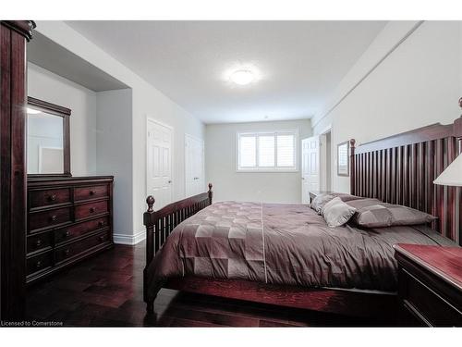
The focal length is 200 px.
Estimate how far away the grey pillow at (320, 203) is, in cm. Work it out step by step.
Opposite edges: (331, 194), (316, 212)
True size ≈ 26.8 cm
Size in pixels = √((331 − 316)² + (212 − 194)²) = 23 px
Depth = focal length × true size ÷ size in pixels = 200 × 26.8 ÷ 23 = 233.0 cm
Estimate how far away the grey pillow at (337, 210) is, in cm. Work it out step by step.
Opposite edges: (345, 202), (326, 223)
True size ≈ 23.1 cm
Size in pixels = √((345 − 326)² + (223 − 202)²) = 28 px
Depth = focal length × true size ÷ size in pixels = 200 × 23.1 ÷ 28 = 165.0 cm
